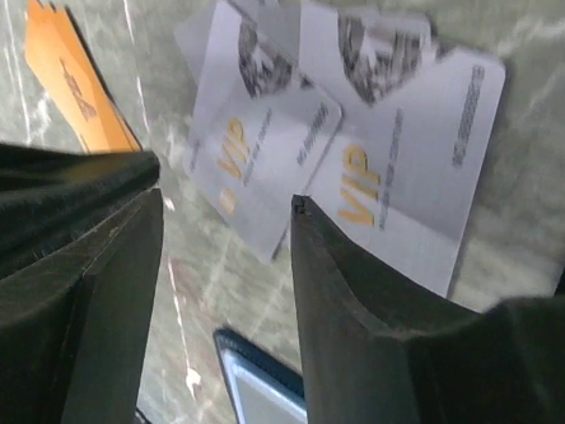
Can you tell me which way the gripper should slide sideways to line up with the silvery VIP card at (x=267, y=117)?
right
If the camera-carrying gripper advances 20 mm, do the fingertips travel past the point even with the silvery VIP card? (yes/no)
No.
